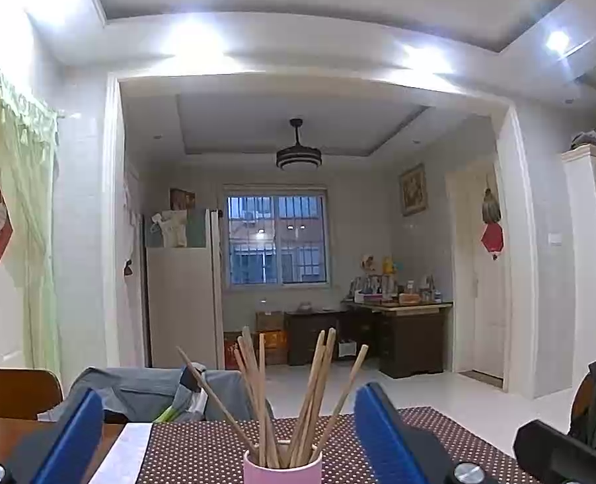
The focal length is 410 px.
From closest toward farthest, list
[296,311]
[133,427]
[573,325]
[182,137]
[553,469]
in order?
[553,469] → [133,427] → [573,325] → [182,137] → [296,311]

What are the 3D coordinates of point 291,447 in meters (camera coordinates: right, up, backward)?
(-0.001, -0.218, -0.396)

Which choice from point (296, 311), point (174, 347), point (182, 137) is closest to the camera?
point (174, 347)

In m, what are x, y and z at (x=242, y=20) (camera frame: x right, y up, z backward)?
(-0.276, 1.351, -2.188)

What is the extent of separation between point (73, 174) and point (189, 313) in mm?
1927

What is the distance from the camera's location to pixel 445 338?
3.931 metres

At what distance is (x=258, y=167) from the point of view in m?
5.144

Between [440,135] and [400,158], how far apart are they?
0.840 metres

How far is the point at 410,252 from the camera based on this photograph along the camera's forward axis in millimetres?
4845

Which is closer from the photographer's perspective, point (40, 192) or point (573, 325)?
point (40, 192)

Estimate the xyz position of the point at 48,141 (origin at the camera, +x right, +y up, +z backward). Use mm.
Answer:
(-1474, 654, -2080)

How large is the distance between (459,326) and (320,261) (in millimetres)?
2020

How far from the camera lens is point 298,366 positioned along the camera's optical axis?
178.51 inches

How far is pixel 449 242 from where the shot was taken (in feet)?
13.243

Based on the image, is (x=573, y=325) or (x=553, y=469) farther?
(x=573, y=325)

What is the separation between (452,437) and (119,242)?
94.05 inches

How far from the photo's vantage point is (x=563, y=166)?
9.821 ft

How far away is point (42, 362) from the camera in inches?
77.11

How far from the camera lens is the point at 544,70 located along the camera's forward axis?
2569 mm

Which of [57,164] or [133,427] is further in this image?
[57,164]

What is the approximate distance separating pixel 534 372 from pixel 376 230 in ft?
9.885

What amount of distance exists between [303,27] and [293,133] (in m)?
2.064

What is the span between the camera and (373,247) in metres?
5.345
